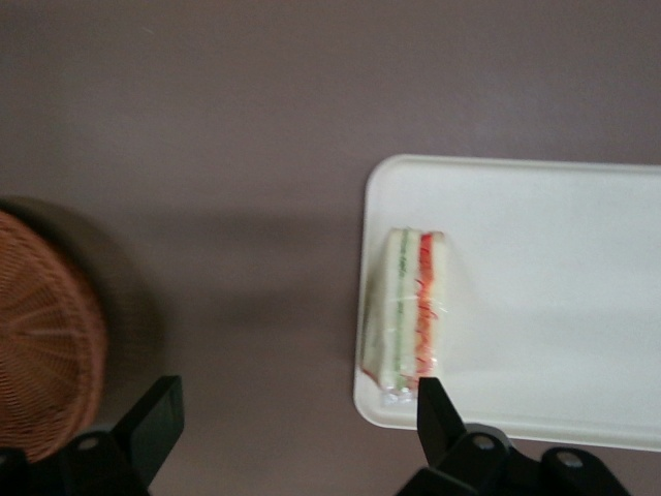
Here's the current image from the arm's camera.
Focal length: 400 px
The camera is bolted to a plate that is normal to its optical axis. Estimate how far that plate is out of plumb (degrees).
79 deg

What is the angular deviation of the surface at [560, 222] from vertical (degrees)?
90 deg

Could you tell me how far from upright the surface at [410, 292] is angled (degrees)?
59 deg

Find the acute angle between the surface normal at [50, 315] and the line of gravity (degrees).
2 deg

